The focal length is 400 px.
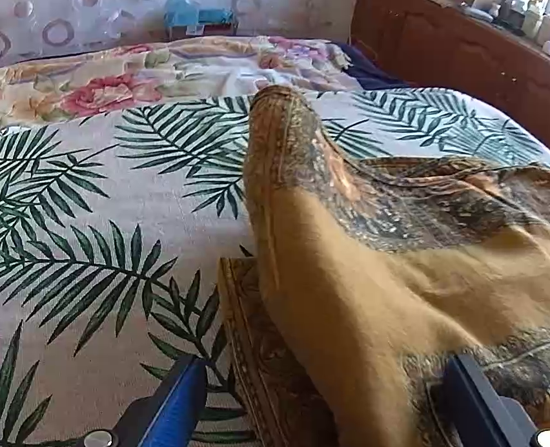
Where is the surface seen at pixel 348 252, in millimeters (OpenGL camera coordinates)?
(25, -10, -134)

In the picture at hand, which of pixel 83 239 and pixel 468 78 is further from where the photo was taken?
pixel 468 78

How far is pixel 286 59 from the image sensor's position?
1140 millimetres

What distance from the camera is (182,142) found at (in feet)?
0.886

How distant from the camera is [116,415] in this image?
12.9cm

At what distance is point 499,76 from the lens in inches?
49.33

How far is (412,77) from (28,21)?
1.798 metres

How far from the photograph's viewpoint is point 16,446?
11.2 centimetres

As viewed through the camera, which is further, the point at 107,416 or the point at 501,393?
the point at 107,416

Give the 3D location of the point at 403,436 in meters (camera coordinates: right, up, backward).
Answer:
(0.034, -0.057, -0.092)

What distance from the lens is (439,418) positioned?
0.097 m

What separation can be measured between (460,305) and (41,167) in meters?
0.261

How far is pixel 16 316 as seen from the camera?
15.5 cm

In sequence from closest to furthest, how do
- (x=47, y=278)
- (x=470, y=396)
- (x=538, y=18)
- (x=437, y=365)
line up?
1. (x=470, y=396)
2. (x=437, y=365)
3. (x=47, y=278)
4. (x=538, y=18)

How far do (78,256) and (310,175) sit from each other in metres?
0.123

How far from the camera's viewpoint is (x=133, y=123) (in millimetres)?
284

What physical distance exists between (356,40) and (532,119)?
1170 millimetres

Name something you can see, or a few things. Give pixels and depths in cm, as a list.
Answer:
- palm-leaf bedspread [31, 280]: 17.1 cm
- mustard-yellow patterned cloth [437, 280]: 14.3 cm
- wooden cabinet [515, 67]: 118.3 cm
